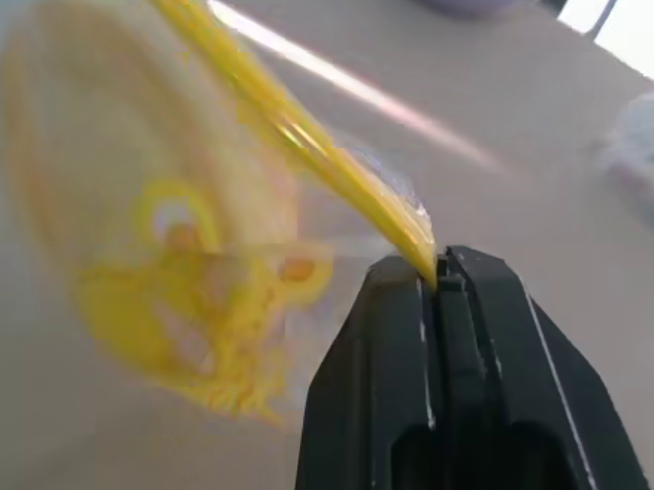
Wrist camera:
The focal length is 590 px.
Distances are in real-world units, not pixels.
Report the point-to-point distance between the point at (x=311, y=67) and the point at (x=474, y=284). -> Approximately 29.6 centimeters.
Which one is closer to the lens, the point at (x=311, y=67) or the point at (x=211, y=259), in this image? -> Going with the point at (x=211, y=259).
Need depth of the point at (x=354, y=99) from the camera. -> 33.7 centimeters, roughly.
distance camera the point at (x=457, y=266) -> 8.0 centimeters, roughly.
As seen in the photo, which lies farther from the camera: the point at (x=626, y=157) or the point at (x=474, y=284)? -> My answer is the point at (x=626, y=157).
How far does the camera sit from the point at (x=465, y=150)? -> That's 33.3 centimeters.
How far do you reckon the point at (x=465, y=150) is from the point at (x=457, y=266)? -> 26.7 centimeters
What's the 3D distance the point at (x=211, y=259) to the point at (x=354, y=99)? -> Best guess: 23.3 centimeters.
